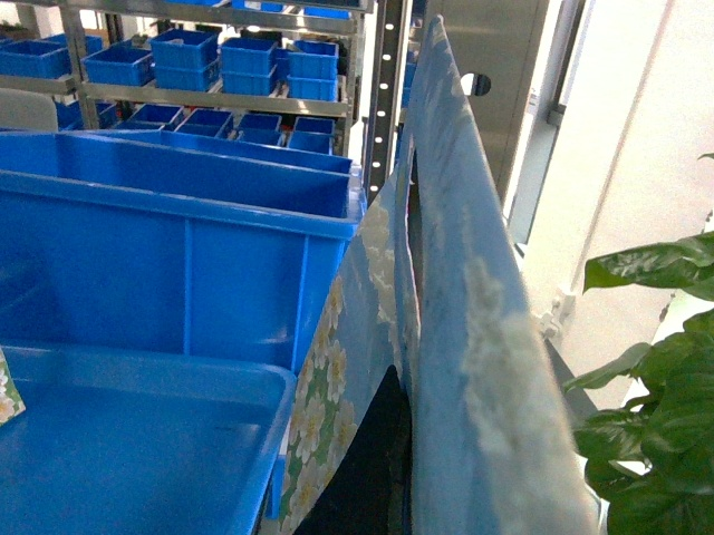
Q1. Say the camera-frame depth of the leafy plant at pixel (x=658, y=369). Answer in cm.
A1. Roughly 80 centimetres.

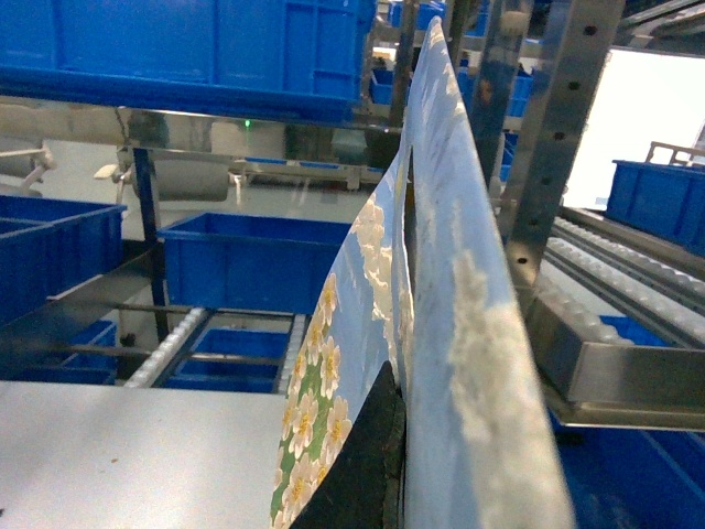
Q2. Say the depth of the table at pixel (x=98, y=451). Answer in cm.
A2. Roughly 47 centimetres.

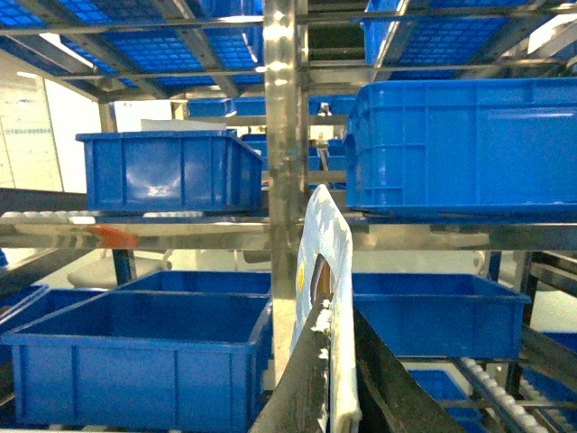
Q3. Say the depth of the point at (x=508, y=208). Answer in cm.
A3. Roughly 46 centimetres.

